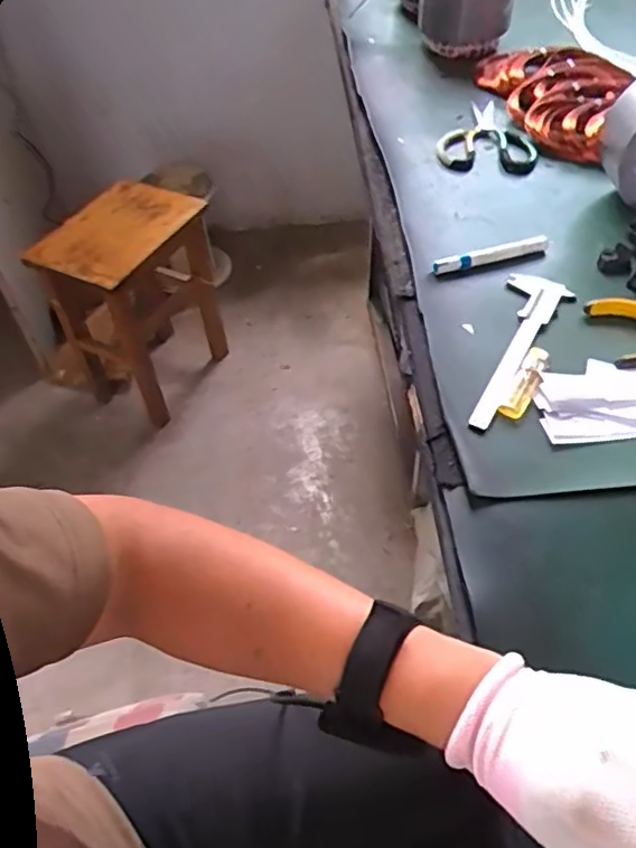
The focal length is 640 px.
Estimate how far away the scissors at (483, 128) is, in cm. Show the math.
Edges: (435, 152), (538, 152)
True size parallel to the image plane ~ 14.3 cm
Size in the image = 538 - 435 = 103 px
Distance from the camera = focal length * true size / size in the image = 640 * 14.3 / 103 = 88.9 cm
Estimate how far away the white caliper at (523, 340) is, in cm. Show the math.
Edges: (562, 284), (468, 425)
True size parallel to the image plane ~ 16.8 cm
Size in the image = sqrt((562 - 468)**2 + (425 - 284)**2) = 169 px
Distance from the camera = focal length * true size / size in the image = 640 * 16.8 / 169 = 63.6 cm
